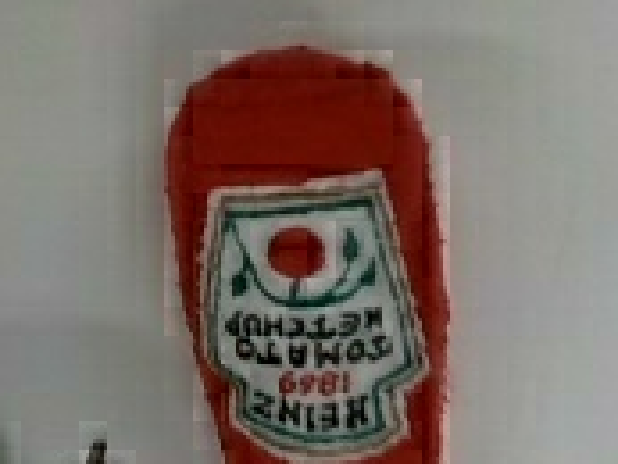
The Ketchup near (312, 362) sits 28.5 cm from the camera.
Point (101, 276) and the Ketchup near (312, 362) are 8.0 cm apart.
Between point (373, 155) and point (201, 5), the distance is 8.4 cm.
